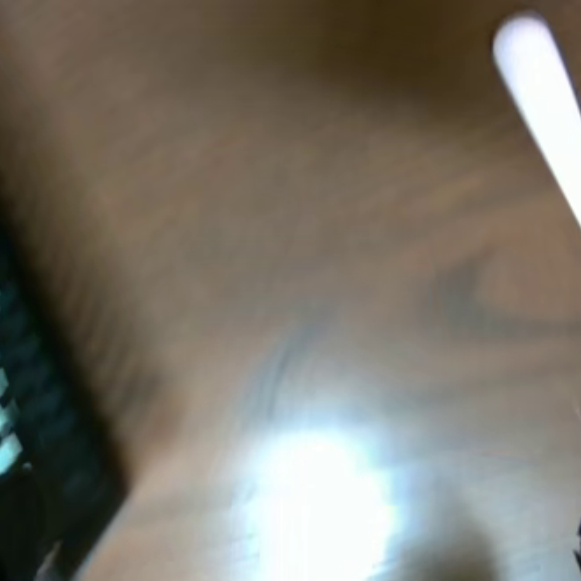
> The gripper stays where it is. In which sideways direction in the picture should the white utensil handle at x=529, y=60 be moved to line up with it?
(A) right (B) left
B
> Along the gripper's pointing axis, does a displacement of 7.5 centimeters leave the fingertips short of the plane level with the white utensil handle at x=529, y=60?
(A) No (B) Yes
B
